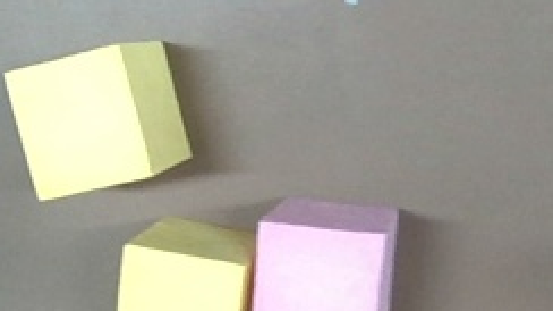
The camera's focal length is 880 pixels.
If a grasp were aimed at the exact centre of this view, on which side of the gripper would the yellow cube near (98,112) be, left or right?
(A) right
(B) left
(B)
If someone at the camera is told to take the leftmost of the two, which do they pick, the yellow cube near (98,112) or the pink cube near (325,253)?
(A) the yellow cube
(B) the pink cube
(A)
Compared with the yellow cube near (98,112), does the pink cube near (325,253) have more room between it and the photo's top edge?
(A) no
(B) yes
(B)
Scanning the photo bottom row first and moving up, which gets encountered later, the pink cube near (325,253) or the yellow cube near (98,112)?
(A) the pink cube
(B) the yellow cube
(B)
